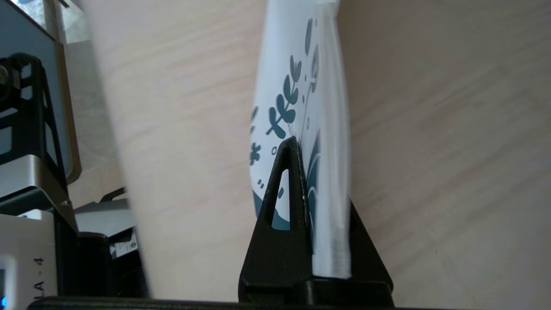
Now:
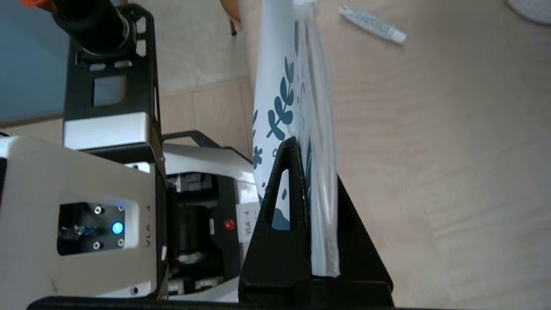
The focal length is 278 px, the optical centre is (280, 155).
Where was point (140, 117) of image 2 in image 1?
[27, 160]
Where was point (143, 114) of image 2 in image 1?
[30, 157]
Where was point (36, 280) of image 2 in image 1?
out of view
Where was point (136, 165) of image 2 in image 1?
[25, 215]
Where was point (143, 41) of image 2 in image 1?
[29, 87]
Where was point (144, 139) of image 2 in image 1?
[35, 184]
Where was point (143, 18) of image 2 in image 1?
[28, 64]
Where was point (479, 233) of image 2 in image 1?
[368, 136]
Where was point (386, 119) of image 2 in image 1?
[234, 47]
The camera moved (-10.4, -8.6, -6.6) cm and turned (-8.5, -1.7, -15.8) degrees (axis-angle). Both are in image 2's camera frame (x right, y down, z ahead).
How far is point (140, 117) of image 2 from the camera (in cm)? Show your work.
In image 1: (27, 160)
Lens distortion: too large to triangulate
Depth by eye ~ 46.6 cm
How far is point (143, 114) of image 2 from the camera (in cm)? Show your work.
In image 1: (30, 157)
Lens distortion: too large to triangulate
Depth by eye ~ 46.8 cm
